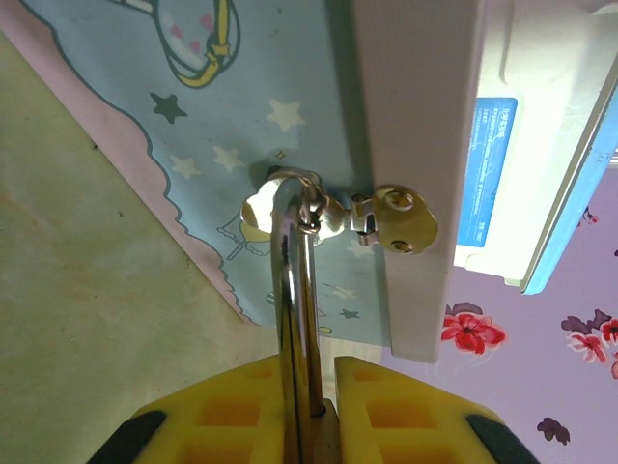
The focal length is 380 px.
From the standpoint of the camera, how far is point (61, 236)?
7.6 centimetres

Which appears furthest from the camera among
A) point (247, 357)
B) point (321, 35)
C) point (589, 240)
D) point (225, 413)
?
point (589, 240)

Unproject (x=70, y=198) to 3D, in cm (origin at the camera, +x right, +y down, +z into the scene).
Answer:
(-4.9, -0.7, 7.7)

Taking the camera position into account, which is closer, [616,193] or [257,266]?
[257,266]

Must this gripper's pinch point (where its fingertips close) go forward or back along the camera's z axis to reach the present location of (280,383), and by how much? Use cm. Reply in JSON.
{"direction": "back", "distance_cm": 2.3}

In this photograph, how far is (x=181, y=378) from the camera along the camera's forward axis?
0.385 feet

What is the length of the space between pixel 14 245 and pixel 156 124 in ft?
0.110

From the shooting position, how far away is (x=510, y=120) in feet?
0.916

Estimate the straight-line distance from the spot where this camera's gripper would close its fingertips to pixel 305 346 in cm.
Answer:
2.9

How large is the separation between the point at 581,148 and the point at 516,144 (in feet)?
0.140

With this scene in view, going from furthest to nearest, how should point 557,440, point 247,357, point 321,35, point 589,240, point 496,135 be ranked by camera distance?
point 589,240 → point 557,440 → point 496,135 → point 247,357 → point 321,35

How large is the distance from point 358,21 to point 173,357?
0.103 metres

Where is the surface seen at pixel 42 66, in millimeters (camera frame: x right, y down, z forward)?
(-47, -29, 67)

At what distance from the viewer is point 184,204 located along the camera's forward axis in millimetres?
90

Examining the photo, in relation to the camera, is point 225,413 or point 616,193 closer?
point 225,413

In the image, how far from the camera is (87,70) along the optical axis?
0.211 ft

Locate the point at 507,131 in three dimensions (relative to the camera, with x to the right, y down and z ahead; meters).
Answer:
(0.151, -0.076, 0.287)

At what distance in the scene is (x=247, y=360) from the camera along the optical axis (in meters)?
0.160

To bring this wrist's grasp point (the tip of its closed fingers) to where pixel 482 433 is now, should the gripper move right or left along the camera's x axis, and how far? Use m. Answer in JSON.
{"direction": "right", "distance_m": 0.025}

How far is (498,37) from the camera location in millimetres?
243

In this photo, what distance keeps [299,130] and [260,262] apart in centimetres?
5.1

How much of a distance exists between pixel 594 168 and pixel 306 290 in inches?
11.61

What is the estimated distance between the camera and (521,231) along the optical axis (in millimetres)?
356

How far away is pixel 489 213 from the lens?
35.9 centimetres

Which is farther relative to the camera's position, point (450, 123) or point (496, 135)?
point (496, 135)

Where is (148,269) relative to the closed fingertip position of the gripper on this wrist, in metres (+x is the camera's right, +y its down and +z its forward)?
(-0.044, -0.020, 0.005)

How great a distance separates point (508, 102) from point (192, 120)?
0.270 meters
